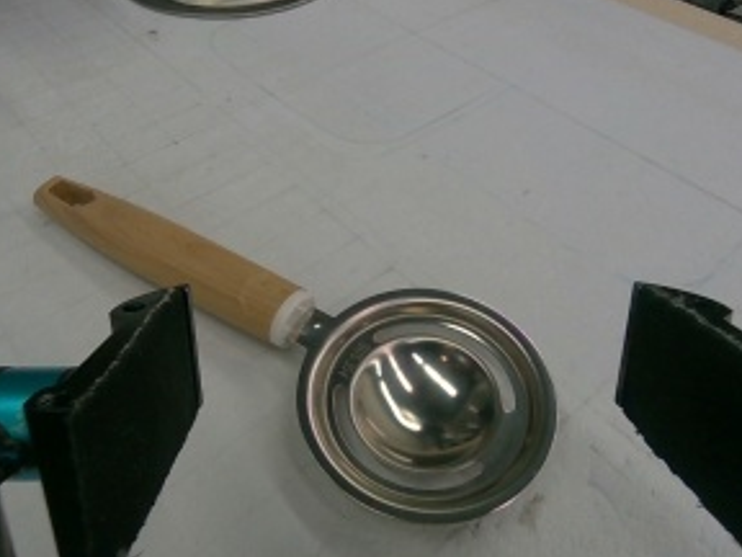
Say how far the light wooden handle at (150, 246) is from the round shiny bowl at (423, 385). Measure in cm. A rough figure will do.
About 10 cm, straight-line.
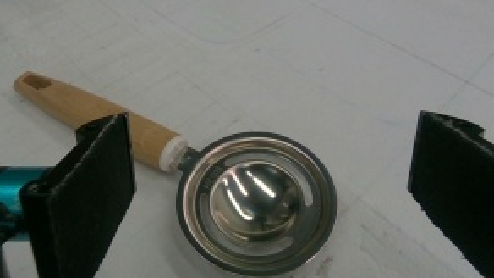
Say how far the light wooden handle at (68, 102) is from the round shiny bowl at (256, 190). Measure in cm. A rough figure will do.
About 11 cm, straight-line.
